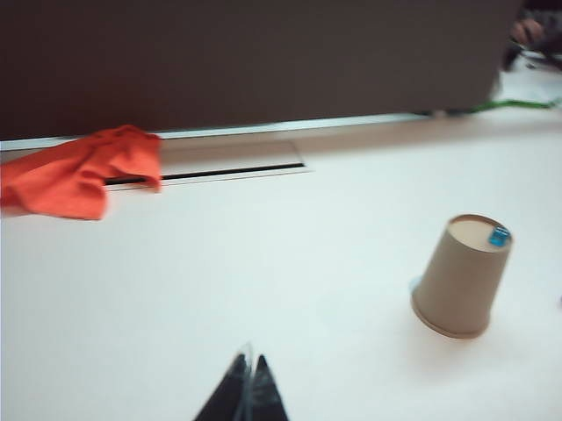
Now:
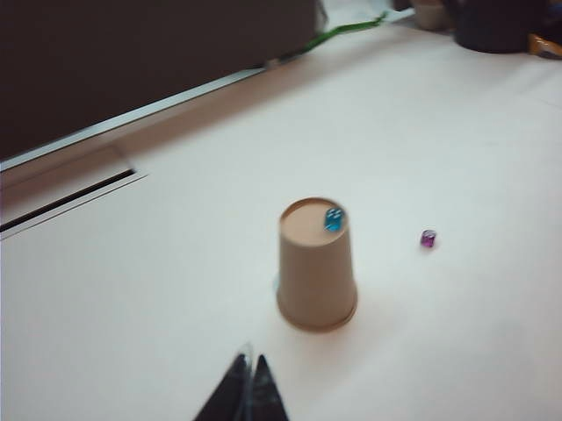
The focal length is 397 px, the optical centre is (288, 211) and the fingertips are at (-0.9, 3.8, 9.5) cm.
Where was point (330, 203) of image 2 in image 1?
[498, 224]
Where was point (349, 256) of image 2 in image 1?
[499, 277]
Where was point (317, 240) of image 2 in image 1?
[480, 246]
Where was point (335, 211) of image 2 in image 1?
[502, 230]
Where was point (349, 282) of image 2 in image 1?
[489, 302]
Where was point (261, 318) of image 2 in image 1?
[394, 308]
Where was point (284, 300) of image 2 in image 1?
[420, 298]
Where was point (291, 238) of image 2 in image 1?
[457, 237]
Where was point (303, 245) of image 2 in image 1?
[466, 245]
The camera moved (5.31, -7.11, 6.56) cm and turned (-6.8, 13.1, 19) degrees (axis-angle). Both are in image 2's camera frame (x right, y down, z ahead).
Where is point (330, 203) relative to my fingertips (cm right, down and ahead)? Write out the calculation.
In image 1: (498, 224)
Lens distortion: small
Without the rotation = (498, 224) rotated by (6.8, -13.1, -19) degrees = (382, 128)
Shift in y = 128 - 203 = -75 px
Pixels from centre = 128 - 211 = -83 px
Depth = (focal length · move down - pixels from centre · move ahead) / shift = (397 · (-7.11) - (-83) · 6.56) / (-75) = (-2822.67 - (-544.48)) / (-75) = -2278.19 / (-75) = 30.4 cm
Right of the camera = (x - centre x) · depth / focal length = (330 - 288) · 30.4 / 397 = 3.2 cm
Down from the camera = (y - centre y) · depth / focal length = (203 - 211) · 30.4 / 397 = -0.6 cm
From the fingertips = (right, down, depth) - fingertips = (3.2, -0.6, 30.4) - (-0.9, 3.8, 9.5) = (4.1, -4.4, 20.9) cm
Would closing now pinch that exact spot? no
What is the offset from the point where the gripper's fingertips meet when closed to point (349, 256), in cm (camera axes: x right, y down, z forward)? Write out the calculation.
In image 1: (499, 277)
Lens distortion: small
Without the rotation = (499, 277) rotated by (6.8, -13.1, -19) degrees = (396, 175)
Shift in y = 175 - 256 = -81 px
Pixels from centre = 175 - 211 = -36 px
Depth = (focal length · move down - pixels from centre · move ahead) / shift = (397 · (-7.11) - (-36) · 6.56) / (-81) = (-2822.67 - (-236.16)) / (-81) = -2586.51 / (-81) = 31.9 cm
Right of the camera = (x - centre x) · depth / focal length = (349 - 288) · 31.9 / 397 = 4.9 cm
Down from the camera = (y - centre y) · depth / focal length = (256 - 211) · 31.9 / 397 = 3.6 cm
From the fingertips = (right, down, depth) - fingertips = (4.9, 3.6, 31.9) - (-0.9, 3.8, 9.5) = (5.8, -0.2, 22.4) cm
Would closing now pinch that exact spot? no
